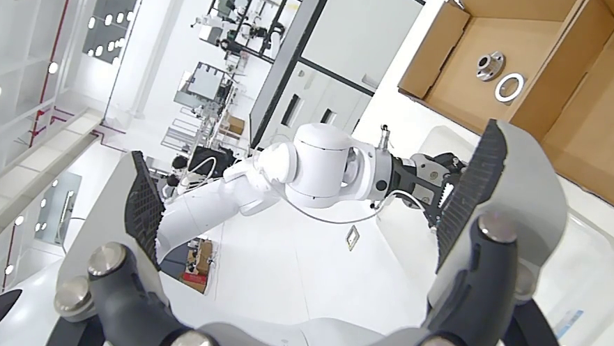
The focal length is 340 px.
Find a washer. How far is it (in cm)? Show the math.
Position in the image: (511, 77)
Edges: (497, 99), (521, 75)
Apparent size = sqrt((521 - 497)^2 + (99 - 75)^2) = 34 px
Real size: about 5.2 cm
Depth = focal length * real size / apparent size = 340 * 5.2 / 34 = 52.0 cm
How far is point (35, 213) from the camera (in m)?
5.248
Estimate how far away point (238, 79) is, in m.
4.527
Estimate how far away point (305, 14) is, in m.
1.160
